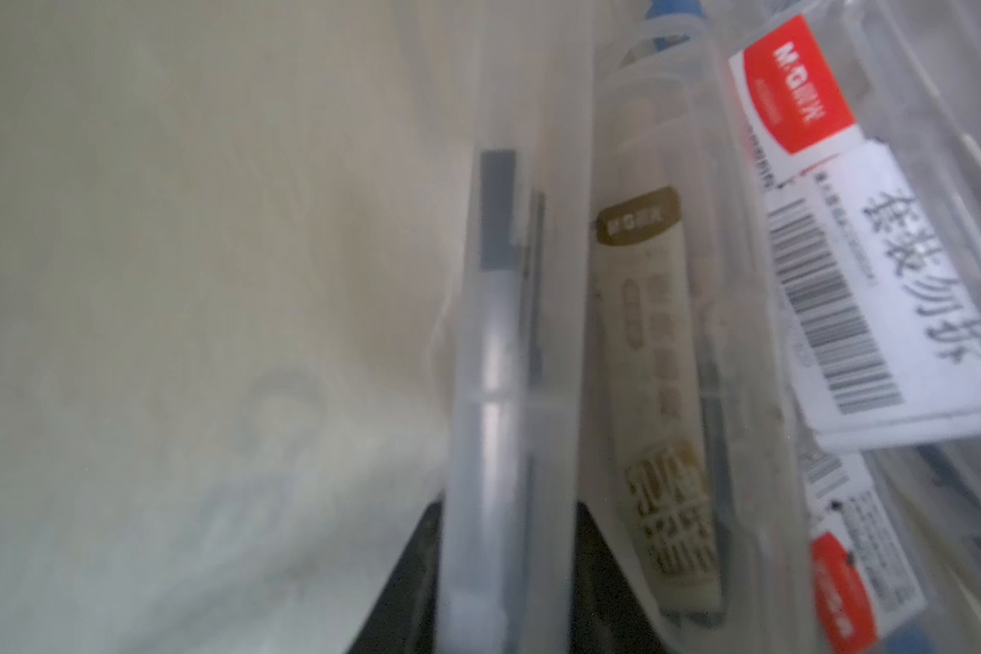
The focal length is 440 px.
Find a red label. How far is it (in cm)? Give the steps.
Position in the image: (795, 93)
Edges: (765, 36), (819, 141)
Span in pixels = √((819 - 765)² + (141 - 36)²) = 118 px
True span ≈ 2.1 cm
Distance = focal length × true span / span in pixels = 440 × 2.1 / 118 = 7.8 cm
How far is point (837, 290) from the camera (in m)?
0.075
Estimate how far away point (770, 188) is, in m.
0.081
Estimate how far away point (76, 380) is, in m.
0.087
